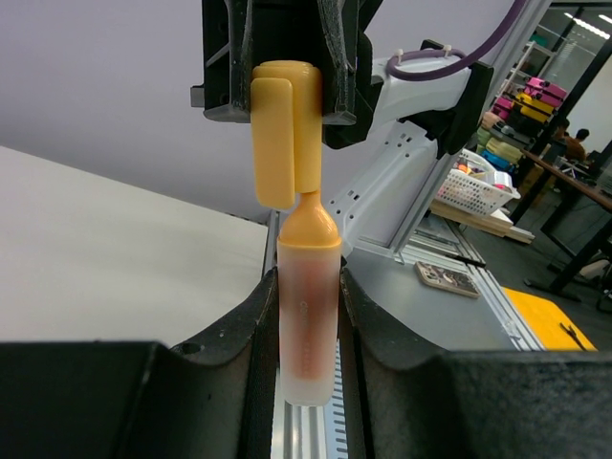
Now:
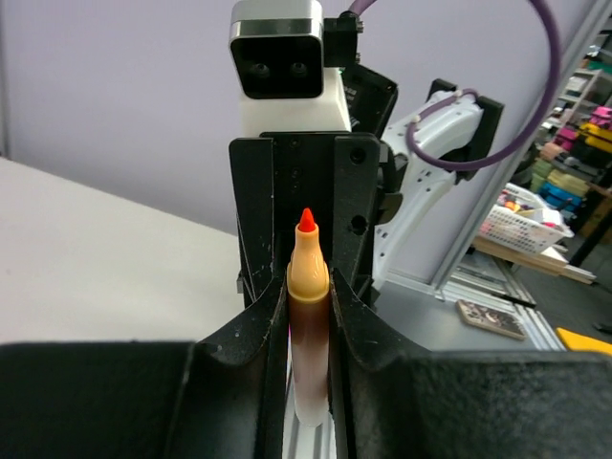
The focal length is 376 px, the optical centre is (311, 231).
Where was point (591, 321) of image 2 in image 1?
[522, 278]
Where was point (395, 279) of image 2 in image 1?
[355, 244]
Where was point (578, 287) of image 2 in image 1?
[511, 247]
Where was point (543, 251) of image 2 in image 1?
[492, 213]
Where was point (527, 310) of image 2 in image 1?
[478, 269]
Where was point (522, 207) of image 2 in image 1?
[473, 171]
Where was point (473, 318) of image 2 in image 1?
[432, 280]
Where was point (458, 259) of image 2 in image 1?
[416, 223]
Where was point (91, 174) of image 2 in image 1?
[5, 132]
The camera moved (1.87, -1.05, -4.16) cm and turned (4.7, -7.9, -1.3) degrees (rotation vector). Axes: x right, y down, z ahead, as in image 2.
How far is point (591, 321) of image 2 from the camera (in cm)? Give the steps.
Same point in image 1: (522, 278)
Lens distortion: small
Without the rotation = (522, 278) rotated by (-4.7, 7.9, 1.3) degrees = (599, 322)
Disparity in x = 599 − 591 = 8 px, too small to triangulate
Estimated depth ≈ 291.8 cm
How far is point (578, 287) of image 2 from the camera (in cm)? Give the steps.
Same point in image 1: (511, 247)
Lens distortion: small
Without the rotation = (511, 247) rotated by (-4.7, 7.9, 1.3) degrees = (584, 287)
Disparity in x = 584 − 578 = 6 px, too small to triangulate
Estimated depth ≈ 347.8 cm
